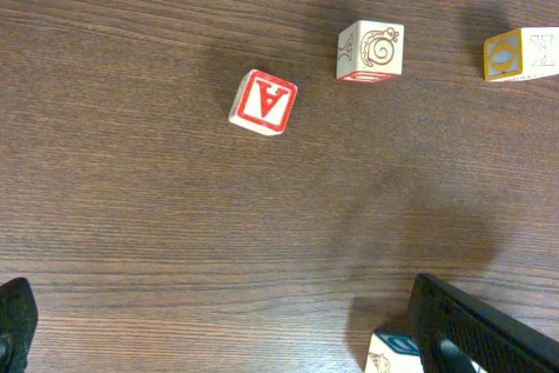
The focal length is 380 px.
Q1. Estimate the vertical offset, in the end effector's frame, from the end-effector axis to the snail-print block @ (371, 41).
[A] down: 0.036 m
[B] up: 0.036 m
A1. B

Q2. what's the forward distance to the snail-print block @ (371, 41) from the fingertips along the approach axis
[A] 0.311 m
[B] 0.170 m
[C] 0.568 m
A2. B

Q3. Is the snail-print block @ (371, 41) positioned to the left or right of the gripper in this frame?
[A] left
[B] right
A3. B

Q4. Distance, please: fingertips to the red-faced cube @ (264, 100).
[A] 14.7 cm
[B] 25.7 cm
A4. A

